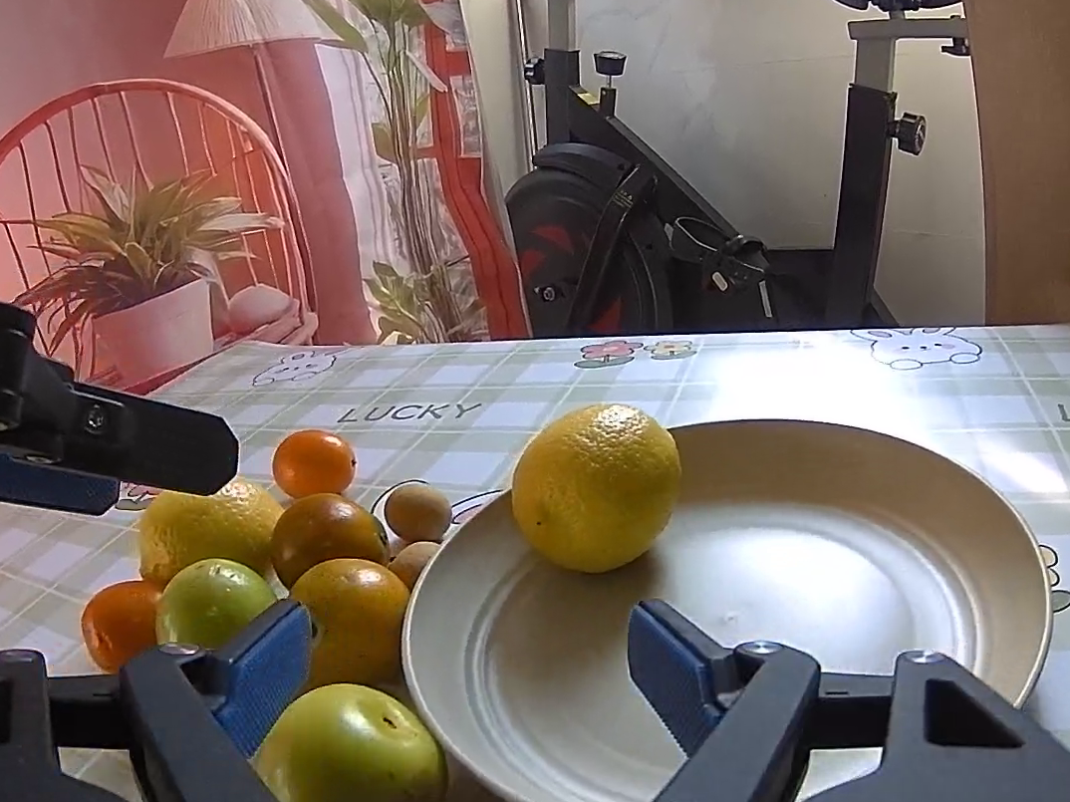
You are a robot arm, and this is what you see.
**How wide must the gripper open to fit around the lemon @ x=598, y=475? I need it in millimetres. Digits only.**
54

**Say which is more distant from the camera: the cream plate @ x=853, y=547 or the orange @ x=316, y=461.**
orange

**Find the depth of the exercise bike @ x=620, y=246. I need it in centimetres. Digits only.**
117.9

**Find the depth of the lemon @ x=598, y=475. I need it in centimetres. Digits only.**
23.5

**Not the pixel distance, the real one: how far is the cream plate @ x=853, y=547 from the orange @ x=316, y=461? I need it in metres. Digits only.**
0.237

